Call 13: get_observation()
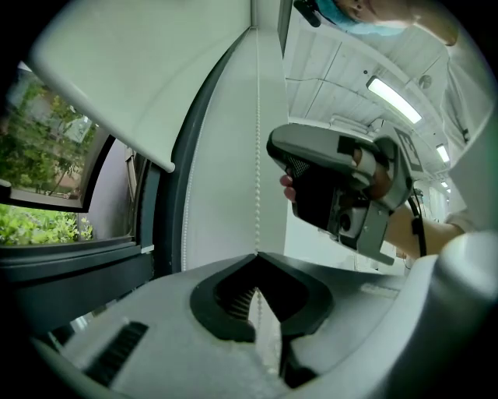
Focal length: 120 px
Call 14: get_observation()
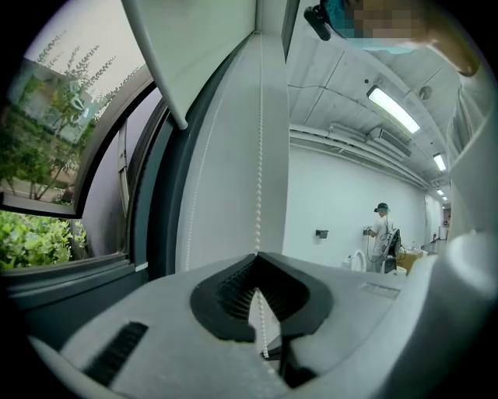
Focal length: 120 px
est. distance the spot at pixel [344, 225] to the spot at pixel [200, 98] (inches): 94.6
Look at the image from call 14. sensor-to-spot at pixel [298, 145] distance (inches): 70.1
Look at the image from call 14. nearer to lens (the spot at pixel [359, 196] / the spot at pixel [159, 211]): spot at pixel [159, 211]
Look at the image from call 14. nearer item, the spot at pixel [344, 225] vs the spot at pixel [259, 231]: spot at pixel [259, 231]
